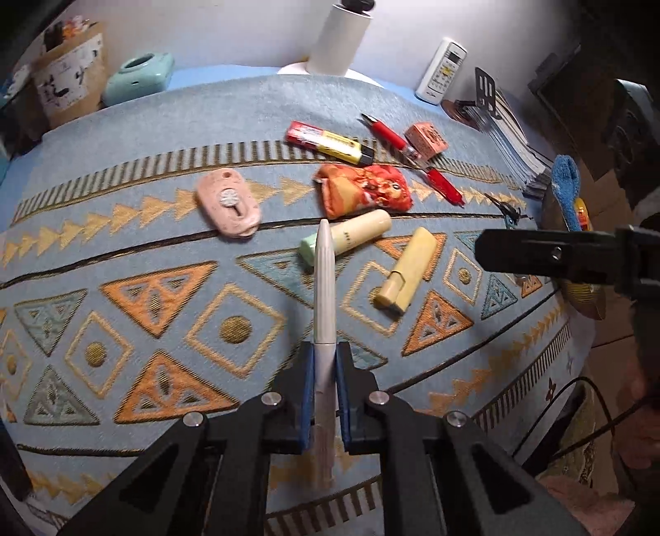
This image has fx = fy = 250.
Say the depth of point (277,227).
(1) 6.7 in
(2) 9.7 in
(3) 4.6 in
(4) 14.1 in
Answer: (1)
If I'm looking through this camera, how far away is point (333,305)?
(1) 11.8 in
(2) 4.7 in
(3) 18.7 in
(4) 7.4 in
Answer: (2)
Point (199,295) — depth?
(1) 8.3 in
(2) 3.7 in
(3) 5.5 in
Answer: (3)
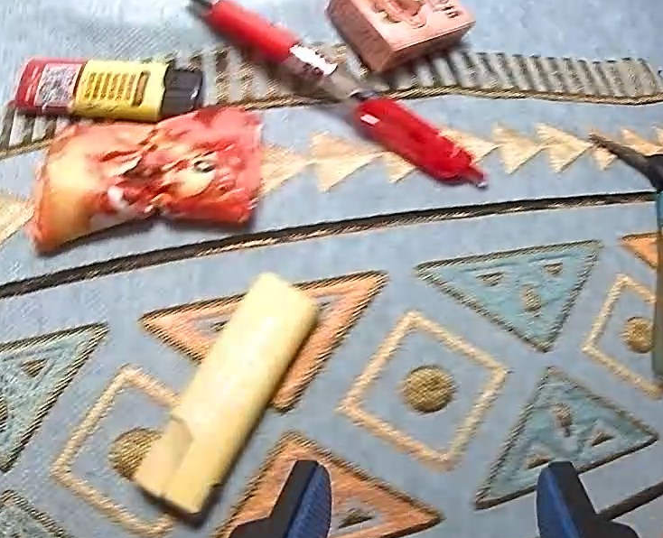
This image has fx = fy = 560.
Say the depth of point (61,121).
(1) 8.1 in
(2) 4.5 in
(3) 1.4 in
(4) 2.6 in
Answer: (1)
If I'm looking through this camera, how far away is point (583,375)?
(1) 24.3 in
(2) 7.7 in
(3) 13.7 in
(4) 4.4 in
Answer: (2)
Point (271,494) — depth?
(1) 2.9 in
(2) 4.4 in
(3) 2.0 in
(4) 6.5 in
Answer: (4)
